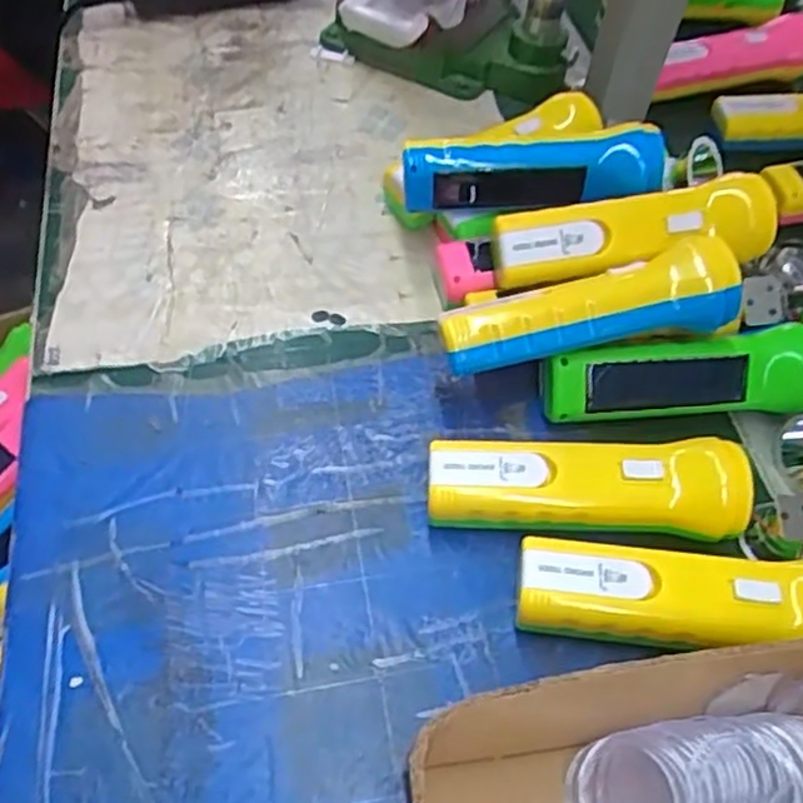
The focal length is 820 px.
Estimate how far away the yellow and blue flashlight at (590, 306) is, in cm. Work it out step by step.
Opposite edges: (438, 327), (741, 275)
Actual size ≈ 16.4 cm
Apparent size = √((741 − 438)² + (327 − 275)²) = 307 px
Distance = focal length × actual size / apparent size = 820 × 16.4 / 307 = 43.8 cm
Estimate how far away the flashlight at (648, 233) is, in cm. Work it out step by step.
Opposite edges: (493, 248), (778, 213)
Actual size ≈ 16.6 cm
Apparent size = √((778 − 493)² + (248 − 213)²) = 287 px
Distance = focal length × actual size / apparent size = 820 × 16.6 / 287 = 47.4 cm
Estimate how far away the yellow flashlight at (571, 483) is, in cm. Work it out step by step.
Opposite edges: (427, 489), (755, 489)
Actual size ≈ 16.7 cm
Apparent size = 755 − 427 = 328 px
Distance = focal length × actual size / apparent size = 820 × 16.7 / 328 = 41.8 cm
